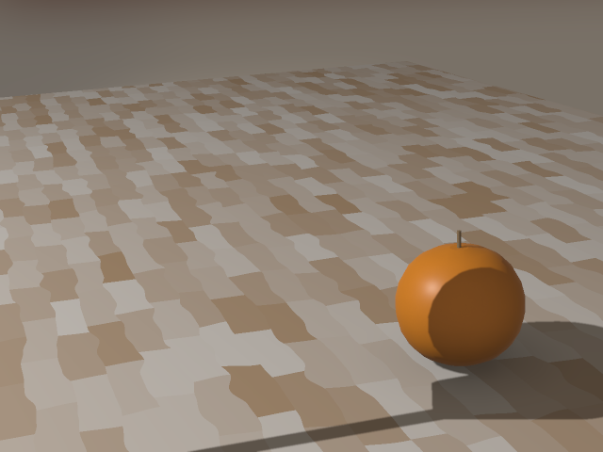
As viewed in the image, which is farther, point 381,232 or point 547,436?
point 381,232

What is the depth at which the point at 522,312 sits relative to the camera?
62.5 cm

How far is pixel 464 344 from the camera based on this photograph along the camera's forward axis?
2.000ft

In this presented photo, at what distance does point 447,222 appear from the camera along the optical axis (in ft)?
3.077

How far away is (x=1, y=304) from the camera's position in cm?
79.0

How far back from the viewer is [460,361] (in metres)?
0.620

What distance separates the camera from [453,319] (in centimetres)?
60.5

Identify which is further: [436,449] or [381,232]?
[381,232]

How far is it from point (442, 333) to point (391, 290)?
16.8 cm

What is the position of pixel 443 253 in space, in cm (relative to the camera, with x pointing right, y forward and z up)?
(8.2, 62.6, -1.6)

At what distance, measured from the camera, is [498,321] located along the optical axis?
0.609 m

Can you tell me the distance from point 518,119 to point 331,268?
0.629 m

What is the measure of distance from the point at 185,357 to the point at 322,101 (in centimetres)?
95.9

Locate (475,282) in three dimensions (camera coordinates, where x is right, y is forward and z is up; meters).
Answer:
(0.097, 0.607, -0.031)

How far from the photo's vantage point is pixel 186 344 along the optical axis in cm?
69.7

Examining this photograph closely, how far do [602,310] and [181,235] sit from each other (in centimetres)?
37.9

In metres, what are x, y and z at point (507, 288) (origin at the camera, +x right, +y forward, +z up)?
(0.116, 0.614, -0.035)

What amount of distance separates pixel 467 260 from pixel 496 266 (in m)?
0.017

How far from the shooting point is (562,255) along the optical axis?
2.735 feet
